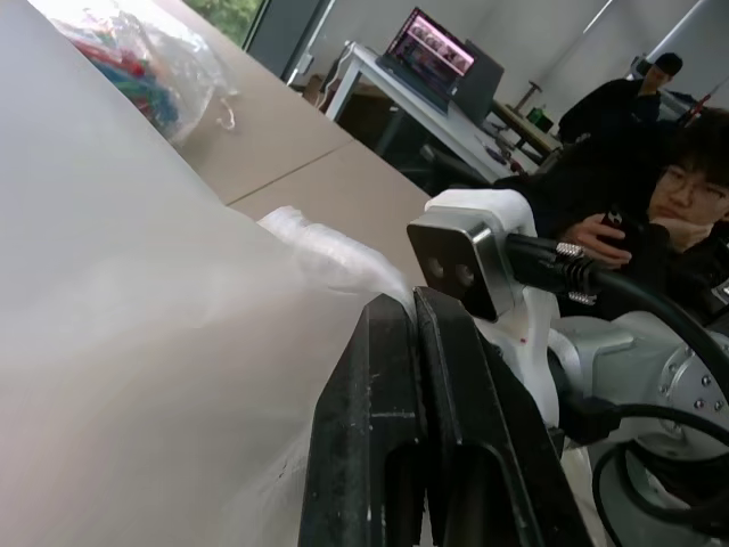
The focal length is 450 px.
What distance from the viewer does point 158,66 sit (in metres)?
0.379

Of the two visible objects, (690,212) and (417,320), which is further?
(690,212)

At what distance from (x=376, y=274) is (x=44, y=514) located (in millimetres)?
128

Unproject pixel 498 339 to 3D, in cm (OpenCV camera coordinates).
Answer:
(4.7, 2.2, 15.7)

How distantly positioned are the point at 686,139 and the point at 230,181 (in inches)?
36.29

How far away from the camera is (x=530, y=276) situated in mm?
137

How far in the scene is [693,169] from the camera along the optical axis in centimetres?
87.2

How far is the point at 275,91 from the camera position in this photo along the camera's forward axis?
0.599 meters

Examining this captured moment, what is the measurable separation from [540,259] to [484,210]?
0.96 inches

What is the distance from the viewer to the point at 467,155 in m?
1.347

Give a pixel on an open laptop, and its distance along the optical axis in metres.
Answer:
(439,58), 1.556 metres

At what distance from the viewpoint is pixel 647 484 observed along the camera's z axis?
230 millimetres

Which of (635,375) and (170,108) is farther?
(170,108)

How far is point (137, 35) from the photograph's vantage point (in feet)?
1.214

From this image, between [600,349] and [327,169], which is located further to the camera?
[327,169]

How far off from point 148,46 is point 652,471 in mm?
471

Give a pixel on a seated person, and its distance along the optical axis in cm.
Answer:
(684,218), 90.7 cm

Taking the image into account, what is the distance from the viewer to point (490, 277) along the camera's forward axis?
0.141m

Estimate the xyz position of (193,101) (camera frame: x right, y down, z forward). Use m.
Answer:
(-0.161, -0.164, 0.420)
